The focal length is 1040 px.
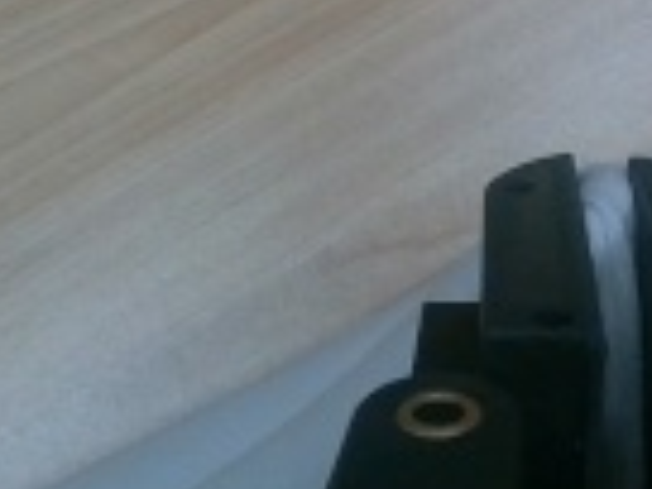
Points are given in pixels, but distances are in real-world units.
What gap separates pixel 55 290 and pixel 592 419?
127 mm

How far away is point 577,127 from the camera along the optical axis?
18.9cm

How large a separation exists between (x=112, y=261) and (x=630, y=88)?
99 millimetres

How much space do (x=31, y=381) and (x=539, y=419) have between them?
121 millimetres

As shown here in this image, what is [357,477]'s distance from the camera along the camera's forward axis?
0.066m

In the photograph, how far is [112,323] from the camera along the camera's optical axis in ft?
0.601

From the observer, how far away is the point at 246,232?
0.187 metres

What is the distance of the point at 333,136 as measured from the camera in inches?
7.57

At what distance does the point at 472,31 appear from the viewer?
0.198 meters

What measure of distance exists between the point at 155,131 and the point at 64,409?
5.1 cm

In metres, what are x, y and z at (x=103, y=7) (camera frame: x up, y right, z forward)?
(0.046, -0.042, 0.207)

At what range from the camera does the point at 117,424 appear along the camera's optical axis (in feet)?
0.580

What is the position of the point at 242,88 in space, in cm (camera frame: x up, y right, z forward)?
(2.9, -1.5, 19.7)

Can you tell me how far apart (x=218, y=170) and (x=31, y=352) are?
1.70 inches

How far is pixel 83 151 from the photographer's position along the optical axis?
19.6 cm

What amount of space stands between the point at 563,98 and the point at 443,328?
11.3 cm

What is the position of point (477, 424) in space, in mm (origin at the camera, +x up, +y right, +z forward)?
(-12, 10, 71)

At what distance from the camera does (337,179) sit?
0.189m
